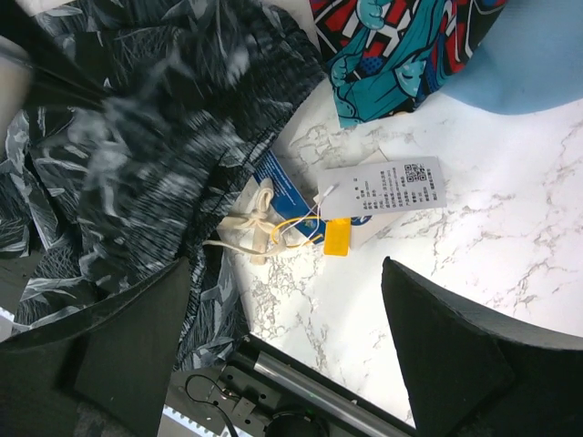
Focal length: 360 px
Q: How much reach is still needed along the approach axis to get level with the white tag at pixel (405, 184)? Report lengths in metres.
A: 0.132 m
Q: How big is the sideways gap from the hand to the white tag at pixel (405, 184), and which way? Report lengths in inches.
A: right 3.9 in
